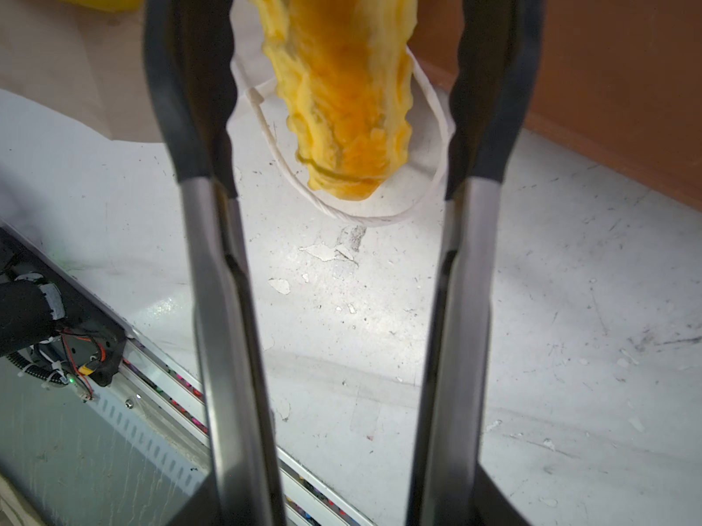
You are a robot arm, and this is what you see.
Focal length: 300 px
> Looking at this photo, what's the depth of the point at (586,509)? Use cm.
19.4
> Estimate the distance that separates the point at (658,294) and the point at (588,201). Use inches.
2.3
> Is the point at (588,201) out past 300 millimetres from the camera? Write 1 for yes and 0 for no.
0
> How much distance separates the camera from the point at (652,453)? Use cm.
17.6
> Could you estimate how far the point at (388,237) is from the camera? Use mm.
192
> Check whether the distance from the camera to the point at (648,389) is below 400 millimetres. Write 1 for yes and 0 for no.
1
